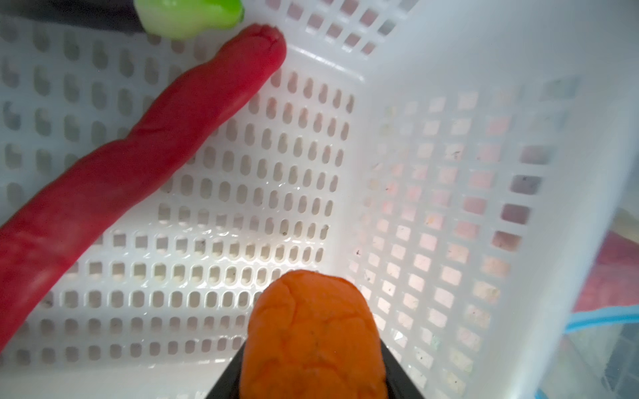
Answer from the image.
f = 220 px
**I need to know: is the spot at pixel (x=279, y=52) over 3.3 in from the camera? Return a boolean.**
True

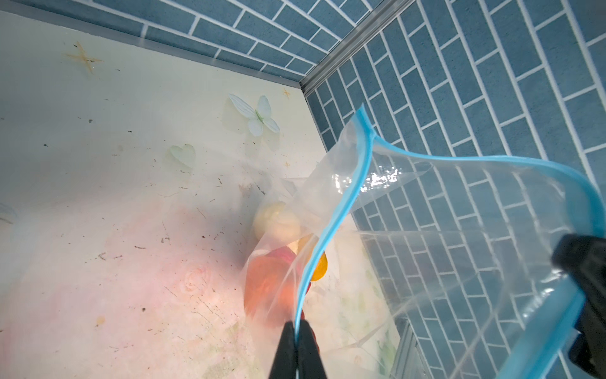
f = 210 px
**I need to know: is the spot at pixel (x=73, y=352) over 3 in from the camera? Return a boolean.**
True

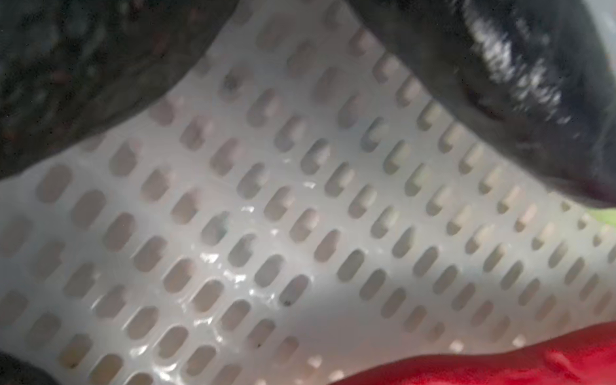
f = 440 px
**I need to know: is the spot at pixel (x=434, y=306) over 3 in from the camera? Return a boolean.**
True

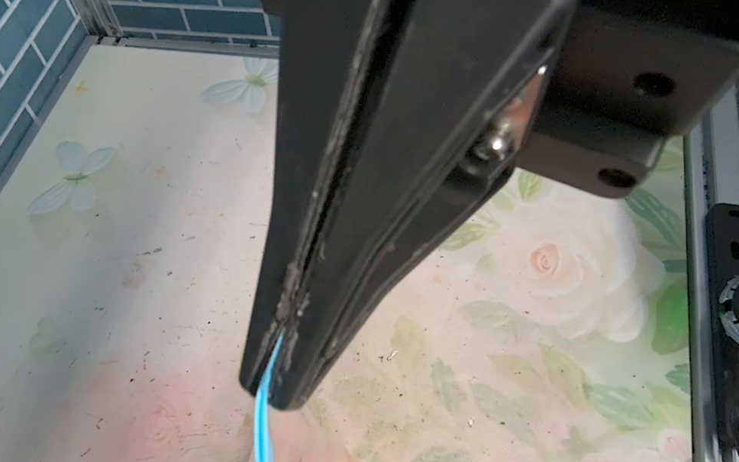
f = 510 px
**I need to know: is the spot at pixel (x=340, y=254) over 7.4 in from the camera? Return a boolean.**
False

